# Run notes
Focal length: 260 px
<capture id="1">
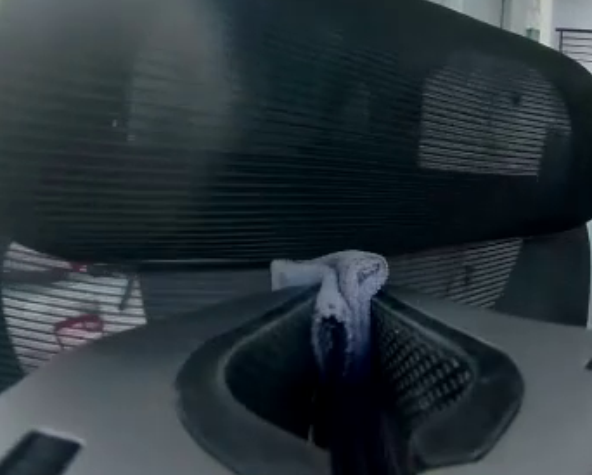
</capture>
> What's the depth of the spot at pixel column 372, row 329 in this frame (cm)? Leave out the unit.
10.3
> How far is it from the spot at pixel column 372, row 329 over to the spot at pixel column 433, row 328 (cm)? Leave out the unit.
3.1
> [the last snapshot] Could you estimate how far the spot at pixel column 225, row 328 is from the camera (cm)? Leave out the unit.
7.9
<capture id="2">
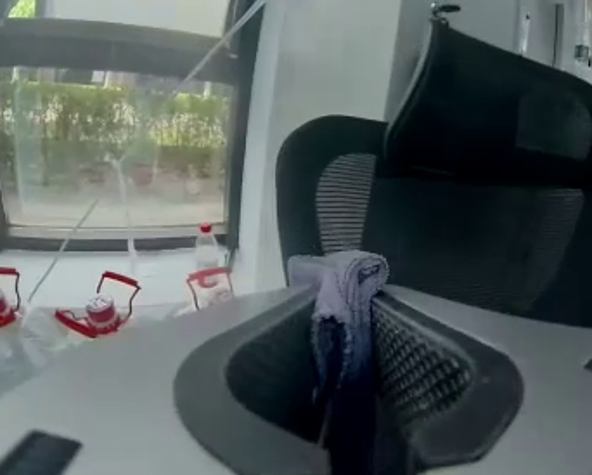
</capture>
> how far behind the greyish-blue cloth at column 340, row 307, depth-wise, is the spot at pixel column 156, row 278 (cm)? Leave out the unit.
71.3
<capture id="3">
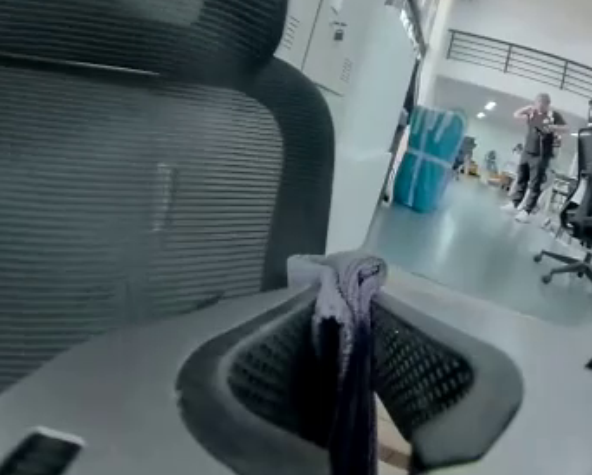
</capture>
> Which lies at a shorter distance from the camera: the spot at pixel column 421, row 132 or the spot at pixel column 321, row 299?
spot at pixel column 321, row 299
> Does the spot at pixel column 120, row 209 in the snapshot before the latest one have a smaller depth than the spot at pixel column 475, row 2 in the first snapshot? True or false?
false
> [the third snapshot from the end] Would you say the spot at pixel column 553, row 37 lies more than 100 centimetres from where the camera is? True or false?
true
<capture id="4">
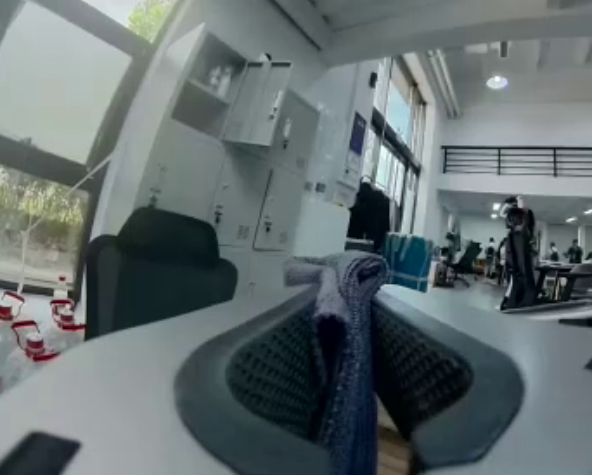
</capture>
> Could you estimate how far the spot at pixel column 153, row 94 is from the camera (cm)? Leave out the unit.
104.9
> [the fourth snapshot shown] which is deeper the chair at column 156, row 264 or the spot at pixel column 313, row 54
spot at pixel column 313, row 54
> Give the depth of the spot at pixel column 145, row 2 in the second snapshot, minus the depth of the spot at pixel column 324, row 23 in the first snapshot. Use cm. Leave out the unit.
52.2
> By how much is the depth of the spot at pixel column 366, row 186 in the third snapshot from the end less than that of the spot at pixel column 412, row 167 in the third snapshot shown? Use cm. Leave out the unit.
180.8
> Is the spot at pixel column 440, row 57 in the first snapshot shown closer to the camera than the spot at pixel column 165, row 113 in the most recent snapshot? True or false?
true
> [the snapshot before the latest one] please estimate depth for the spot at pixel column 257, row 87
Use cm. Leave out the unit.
19.1
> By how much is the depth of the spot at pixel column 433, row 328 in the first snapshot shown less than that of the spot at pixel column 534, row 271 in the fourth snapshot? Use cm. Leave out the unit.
137.6
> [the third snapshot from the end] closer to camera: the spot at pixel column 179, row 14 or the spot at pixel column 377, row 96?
spot at pixel column 377, row 96
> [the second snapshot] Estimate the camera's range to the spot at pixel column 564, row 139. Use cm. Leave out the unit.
21.7
